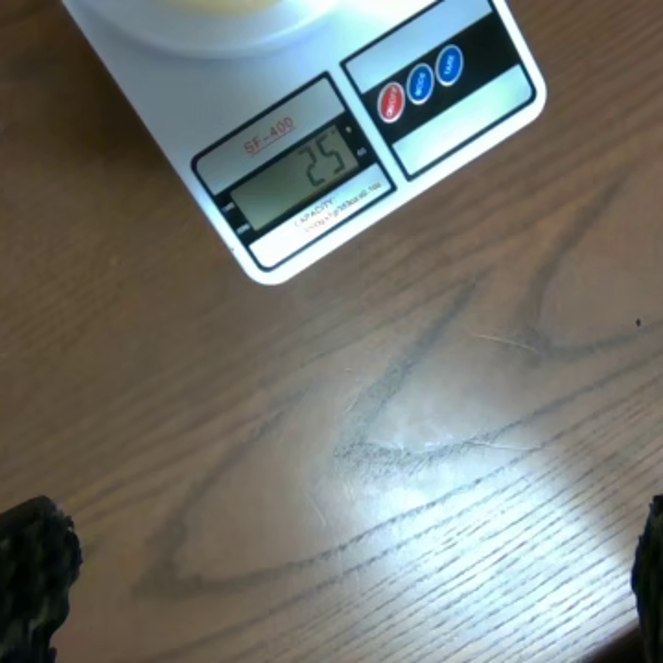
> Are the gripper and the scale seen at (317, 104) aligned to within 1 inch? True or false?
False.
> The scale seen at (317, 104) — depth (inches)?
Approximately 9.5 inches.
